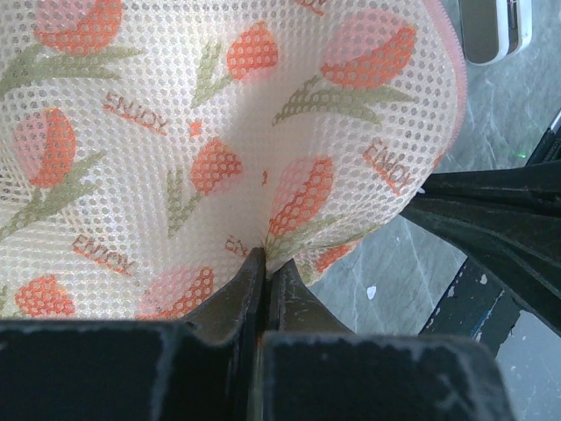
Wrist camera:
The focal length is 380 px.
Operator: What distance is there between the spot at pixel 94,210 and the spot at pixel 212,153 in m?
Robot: 0.046
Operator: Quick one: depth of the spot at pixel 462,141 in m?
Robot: 0.286
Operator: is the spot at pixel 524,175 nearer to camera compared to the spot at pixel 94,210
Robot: yes
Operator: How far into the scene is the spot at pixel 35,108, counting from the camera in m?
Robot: 0.123
